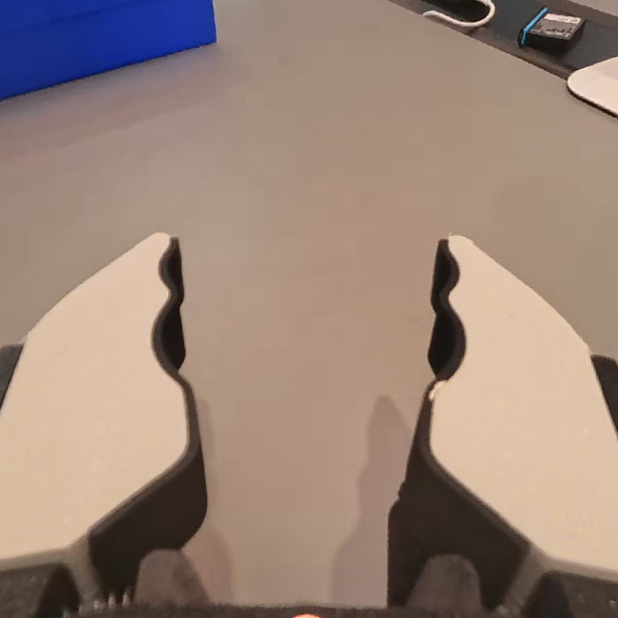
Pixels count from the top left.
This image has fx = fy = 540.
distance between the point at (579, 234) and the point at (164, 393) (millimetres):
265
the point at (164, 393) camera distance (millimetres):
82
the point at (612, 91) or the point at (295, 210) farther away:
point at (612, 91)
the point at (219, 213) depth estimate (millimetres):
326
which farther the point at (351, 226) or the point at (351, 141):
point at (351, 141)
